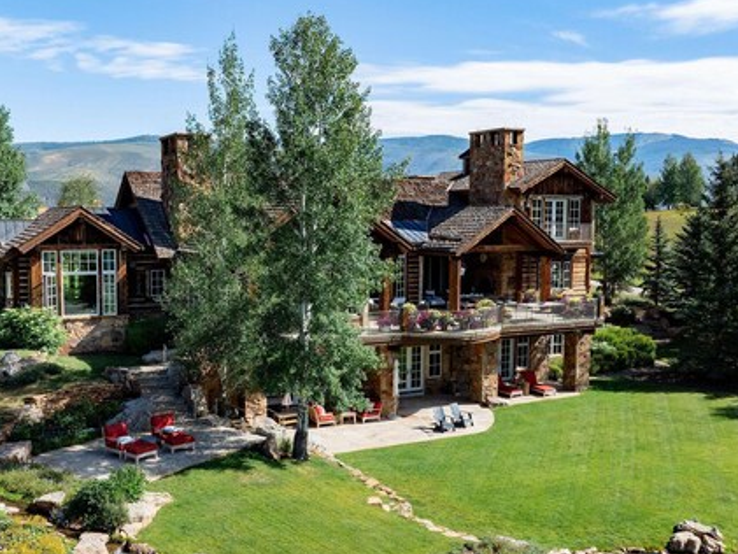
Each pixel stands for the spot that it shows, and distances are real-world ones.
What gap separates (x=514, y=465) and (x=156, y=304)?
655 inches

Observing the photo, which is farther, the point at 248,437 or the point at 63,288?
the point at 63,288

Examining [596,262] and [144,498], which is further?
[596,262]

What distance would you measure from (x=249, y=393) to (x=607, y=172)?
31.8 metres

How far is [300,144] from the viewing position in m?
19.5

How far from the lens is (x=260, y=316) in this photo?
20.6m

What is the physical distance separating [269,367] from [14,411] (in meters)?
7.48

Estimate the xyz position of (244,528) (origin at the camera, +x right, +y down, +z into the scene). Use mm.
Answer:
(-2598, 5246, 16279)

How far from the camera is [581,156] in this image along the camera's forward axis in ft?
160

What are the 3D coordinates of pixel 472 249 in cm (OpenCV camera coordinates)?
(372, -98, 2865)

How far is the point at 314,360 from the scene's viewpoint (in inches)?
810

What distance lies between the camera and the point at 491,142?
1284 inches

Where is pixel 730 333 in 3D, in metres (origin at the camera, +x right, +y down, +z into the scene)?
(14.78, 2.34, 32.98)

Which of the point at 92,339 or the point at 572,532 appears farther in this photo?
the point at 92,339

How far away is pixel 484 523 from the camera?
58.5 ft

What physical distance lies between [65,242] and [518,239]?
17.3m

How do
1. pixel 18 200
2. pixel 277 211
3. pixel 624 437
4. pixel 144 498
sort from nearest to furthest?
pixel 144 498
pixel 277 211
pixel 624 437
pixel 18 200

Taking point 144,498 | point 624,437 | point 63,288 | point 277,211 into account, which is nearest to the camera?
point 144,498

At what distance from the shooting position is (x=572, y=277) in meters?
36.6

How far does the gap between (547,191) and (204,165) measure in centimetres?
1685

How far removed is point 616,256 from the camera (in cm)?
4682

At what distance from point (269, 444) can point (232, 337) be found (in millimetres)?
2996

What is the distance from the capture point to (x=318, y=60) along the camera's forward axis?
772 inches
